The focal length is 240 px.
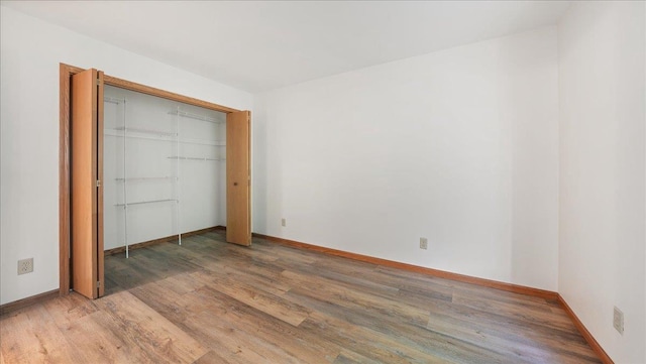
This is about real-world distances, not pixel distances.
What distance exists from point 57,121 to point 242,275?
2.29 meters

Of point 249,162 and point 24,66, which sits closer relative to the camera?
point 24,66

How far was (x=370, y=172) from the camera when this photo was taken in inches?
121

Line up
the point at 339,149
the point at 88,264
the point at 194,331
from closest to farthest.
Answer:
the point at 194,331
the point at 88,264
the point at 339,149

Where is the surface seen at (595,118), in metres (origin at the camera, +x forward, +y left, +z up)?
(1.61, -1.84, 0.43)

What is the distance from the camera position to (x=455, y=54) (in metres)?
2.56

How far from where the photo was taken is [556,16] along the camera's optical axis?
2031 mm

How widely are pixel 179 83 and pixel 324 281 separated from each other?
10.1 ft

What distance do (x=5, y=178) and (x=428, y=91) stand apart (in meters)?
4.02

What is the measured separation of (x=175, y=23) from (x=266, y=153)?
2177 millimetres

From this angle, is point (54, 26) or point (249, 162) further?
point (249, 162)

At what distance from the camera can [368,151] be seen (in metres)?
3.09

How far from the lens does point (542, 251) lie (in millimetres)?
2225

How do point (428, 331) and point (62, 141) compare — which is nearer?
point (428, 331)

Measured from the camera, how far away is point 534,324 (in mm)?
1828

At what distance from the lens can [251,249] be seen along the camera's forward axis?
3.60 m

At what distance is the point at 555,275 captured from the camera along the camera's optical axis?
2.18 m

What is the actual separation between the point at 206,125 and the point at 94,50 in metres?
2.20

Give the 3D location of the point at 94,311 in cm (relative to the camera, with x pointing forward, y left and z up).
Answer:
(197, 190, -107)

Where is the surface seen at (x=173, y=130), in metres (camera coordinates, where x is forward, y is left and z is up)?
(4.05, 2.56, 0.88)

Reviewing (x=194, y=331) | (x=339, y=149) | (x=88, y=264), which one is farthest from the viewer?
(x=339, y=149)

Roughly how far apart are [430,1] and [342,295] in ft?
8.53
